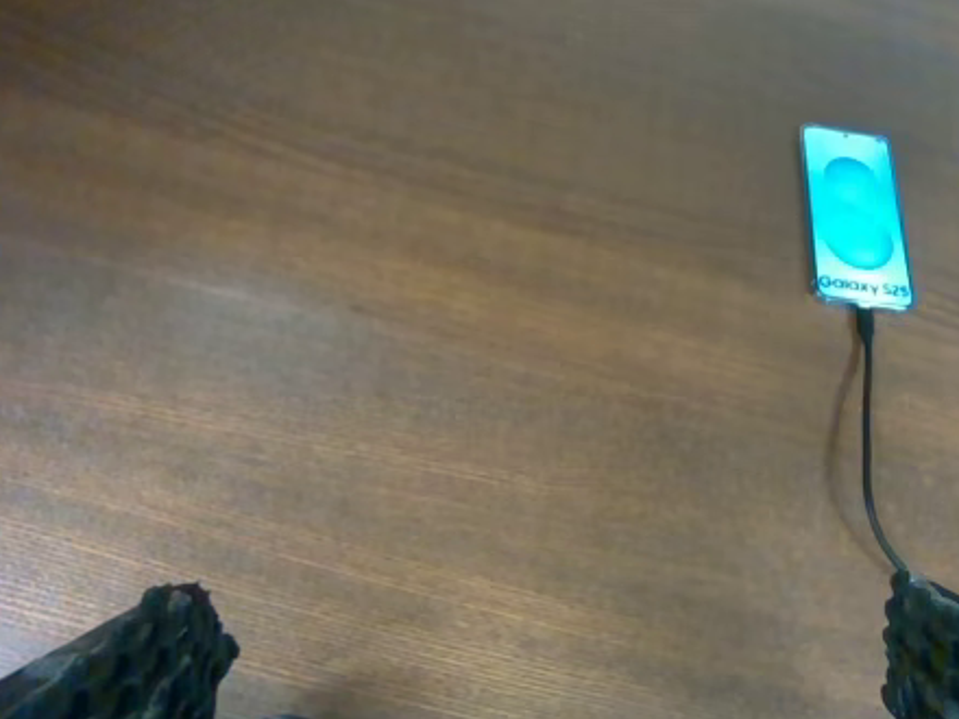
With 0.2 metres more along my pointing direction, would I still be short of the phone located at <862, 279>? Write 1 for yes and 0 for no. 1
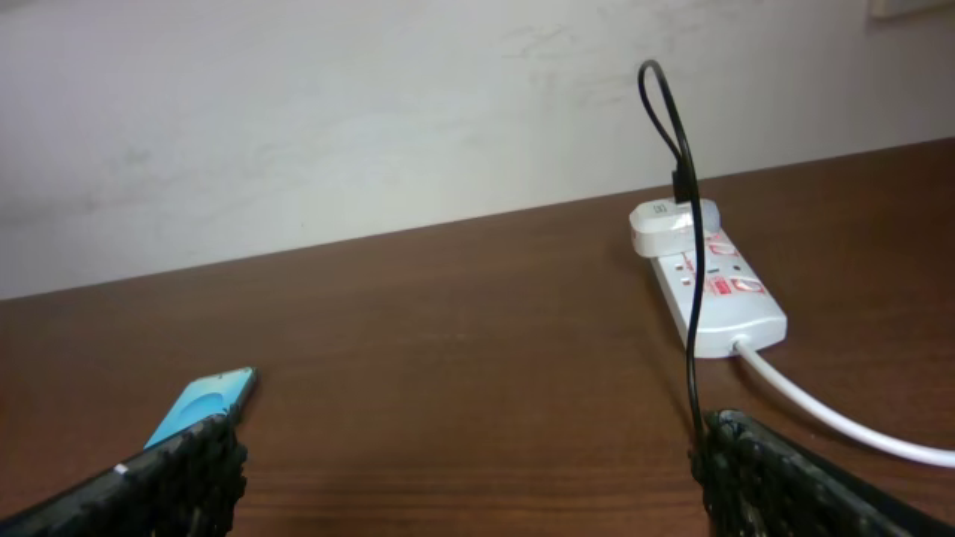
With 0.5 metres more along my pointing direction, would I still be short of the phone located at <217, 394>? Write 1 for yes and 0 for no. 0
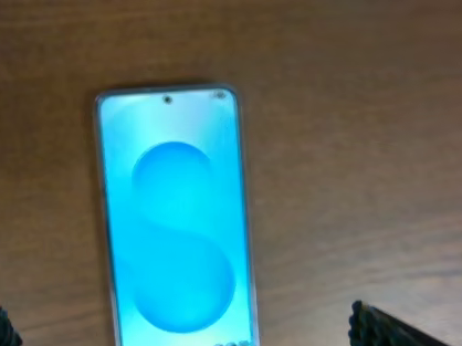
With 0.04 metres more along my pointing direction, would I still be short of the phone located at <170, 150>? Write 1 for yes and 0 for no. 1
